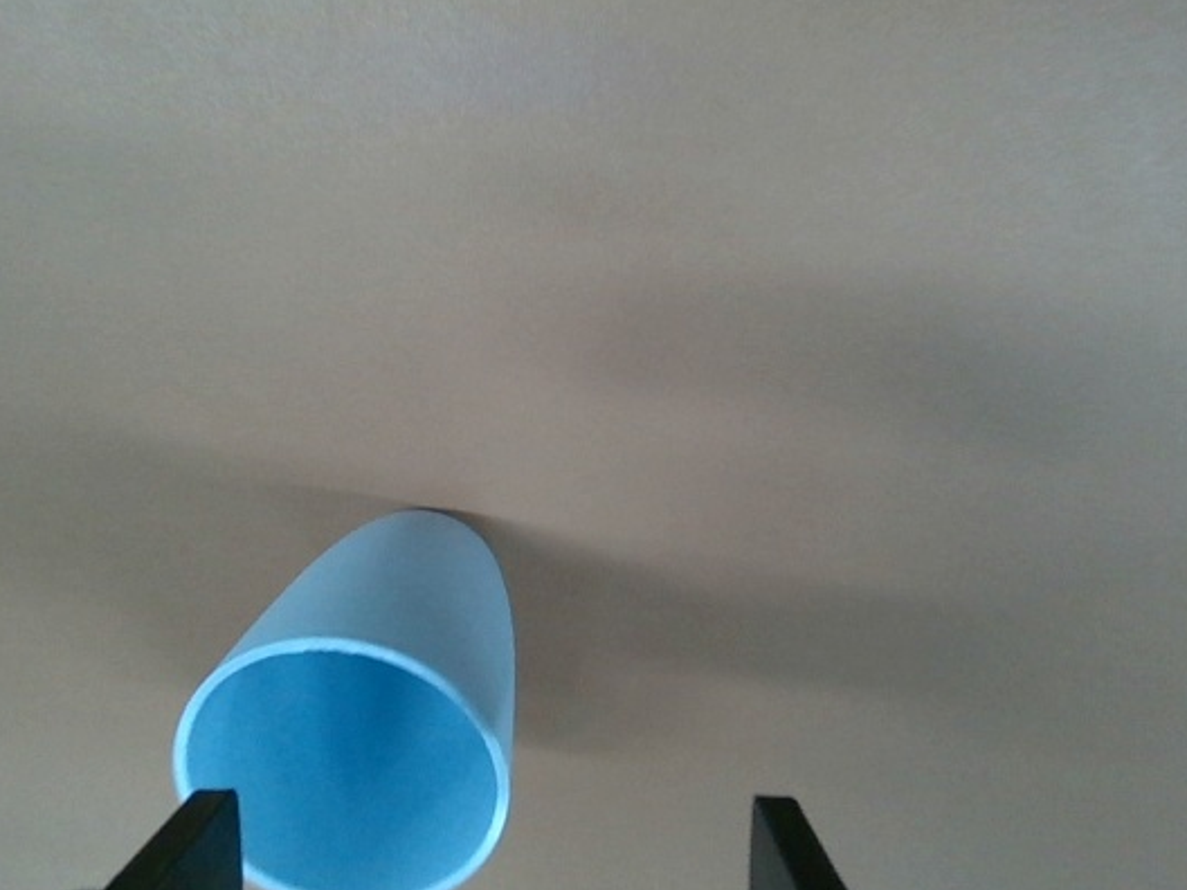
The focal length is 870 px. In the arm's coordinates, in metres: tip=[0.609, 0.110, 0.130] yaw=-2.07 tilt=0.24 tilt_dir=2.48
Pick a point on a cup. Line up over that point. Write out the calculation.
Cup: pixel (354, 731)
Going straight down, the gripper lands at: (539, 544)
Gap right in the image ≈ -0.054 m
Gap up in the image ≈ -0.043 m
Image right, in the arm's axes = (cos(yaw), sin(yaw)) = (cos(-2.07), sin(-2.07)) = (-0.479, -0.878)
Image up, in the arm's axes = (-sin(yaw), cos(yaw)) = (0.878, -0.479)
Move = gap right × image right + gap up × image up = -0.054 × (-0.479, -0.878) + (-0.043) × (0.878, -0.479) = (-0.012, 0.068) m
Target = tip + move = (0.609, 0.110) + (-0.012, 0.068) = (0.597, 0.178) m
Length of the move = √((-0.012)² + 0.068²) = 0.069 m
Lined up before the move (within 0.02 m)? 0.069 ≥ 0.02, so no
